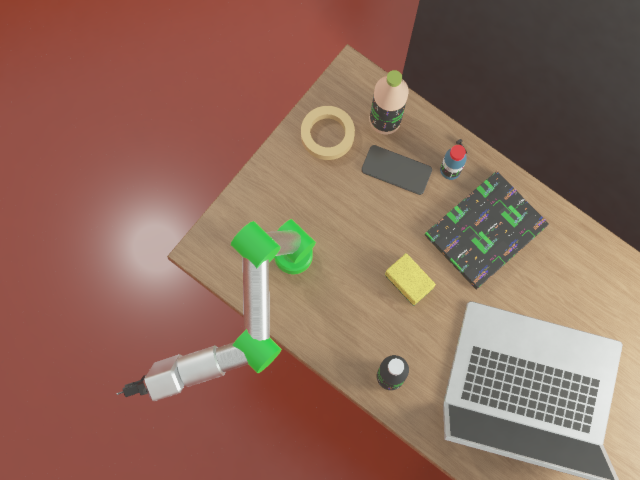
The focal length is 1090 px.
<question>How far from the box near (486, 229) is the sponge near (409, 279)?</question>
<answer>0.7 feet.</answer>
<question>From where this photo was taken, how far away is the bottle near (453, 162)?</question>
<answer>7.3 feet.</answer>
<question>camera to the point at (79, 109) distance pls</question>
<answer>11.0 feet.</answer>
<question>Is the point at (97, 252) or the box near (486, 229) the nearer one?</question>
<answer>The box near (486, 229).</answer>
